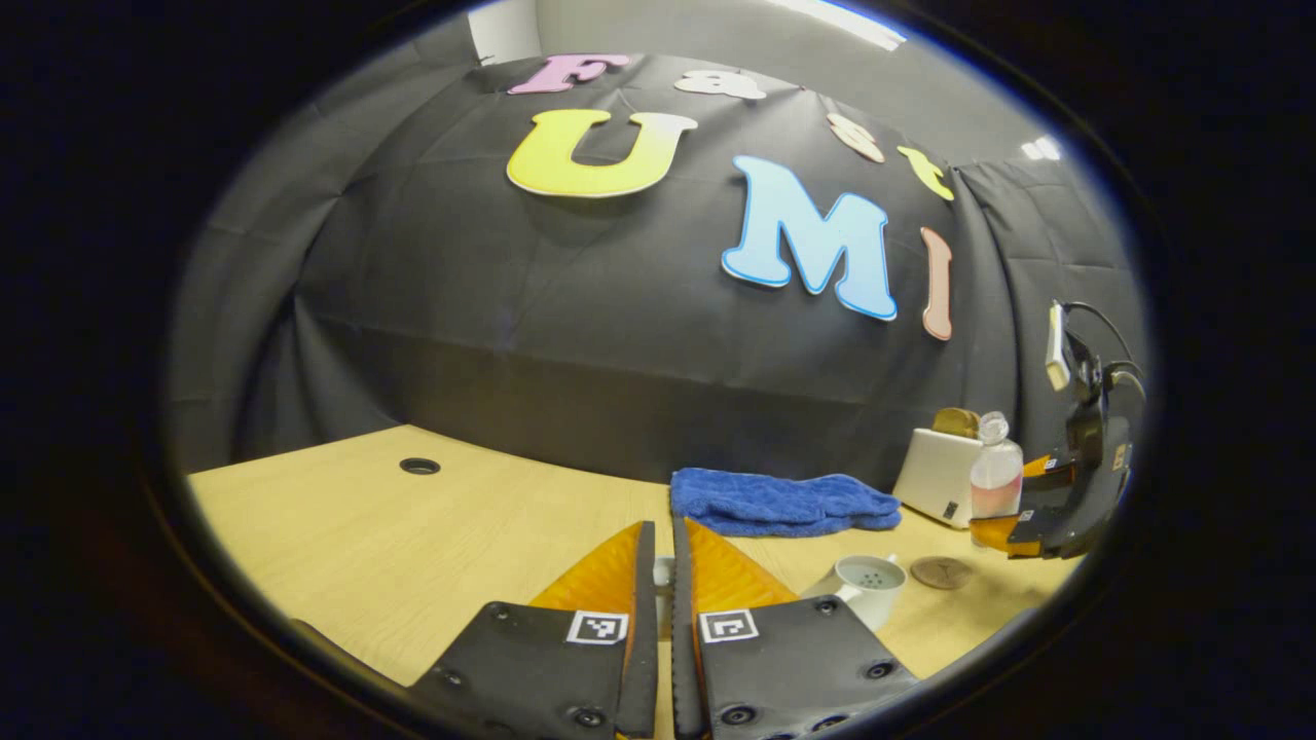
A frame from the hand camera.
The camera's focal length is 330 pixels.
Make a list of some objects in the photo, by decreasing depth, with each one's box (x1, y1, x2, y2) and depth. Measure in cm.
- blue letter M: [722, 155, 897, 321], 51.0 cm
- yellow letter U: [507, 109, 697, 197], 44.7 cm
- blue towel: [671, 468, 901, 536], 37.3 cm

